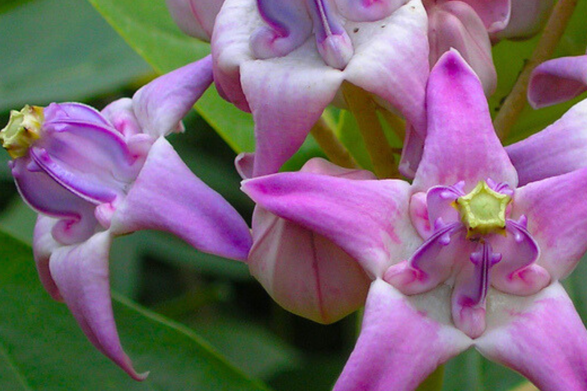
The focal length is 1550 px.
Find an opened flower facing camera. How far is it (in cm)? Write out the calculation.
Position in the image: (467, 261)
Opposite edges: (243, 187), (568, 271)
Span in the image = sqrt((568 - 243)^2 + (271 - 187)^2) = 336 px
Actual span: about 3.1 cm
Depth = focal length * actual span / span in the image = 1550 * 3.1 / 336 = 14.3 cm
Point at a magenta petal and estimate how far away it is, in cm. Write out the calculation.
Position in the image: (343, 213)
Opposite edges: (244, 181), (419, 238)
Span in the image = sqrt((419 - 244)^2 + (238 - 181)^2) = 184 px
Actual span: about 1.7 cm
Depth = focal length * actual span / span in the image = 1550 * 1.7 / 184 = 14.3 cm
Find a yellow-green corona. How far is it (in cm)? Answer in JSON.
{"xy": [483, 210], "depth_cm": 14.5}
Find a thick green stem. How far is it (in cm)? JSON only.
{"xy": [542, 49], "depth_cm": 17.5}
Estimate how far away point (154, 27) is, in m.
0.208
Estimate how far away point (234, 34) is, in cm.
15.4
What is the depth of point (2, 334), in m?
0.198
